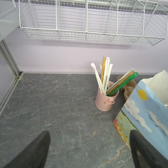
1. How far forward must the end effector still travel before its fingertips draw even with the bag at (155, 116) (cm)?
11.8 cm
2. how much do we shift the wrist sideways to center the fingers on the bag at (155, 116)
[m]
Right by 0.177 m
